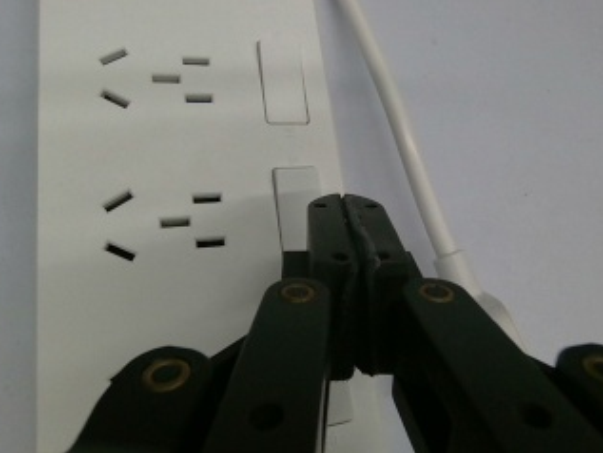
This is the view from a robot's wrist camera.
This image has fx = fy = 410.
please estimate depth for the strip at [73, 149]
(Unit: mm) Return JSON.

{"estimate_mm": 113}

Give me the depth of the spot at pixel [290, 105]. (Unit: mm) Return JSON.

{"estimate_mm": 131}

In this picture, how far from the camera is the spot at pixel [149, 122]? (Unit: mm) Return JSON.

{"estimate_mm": 120}

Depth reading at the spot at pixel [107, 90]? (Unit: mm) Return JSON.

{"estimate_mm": 119}

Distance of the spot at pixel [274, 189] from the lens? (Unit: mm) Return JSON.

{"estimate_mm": 124}

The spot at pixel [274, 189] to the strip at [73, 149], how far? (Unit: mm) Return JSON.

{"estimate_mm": 56}

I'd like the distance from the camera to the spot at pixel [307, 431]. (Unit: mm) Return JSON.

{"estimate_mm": 48}

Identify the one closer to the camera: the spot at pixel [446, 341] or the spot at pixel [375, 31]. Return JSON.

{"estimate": "spot at pixel [446, 341]"}

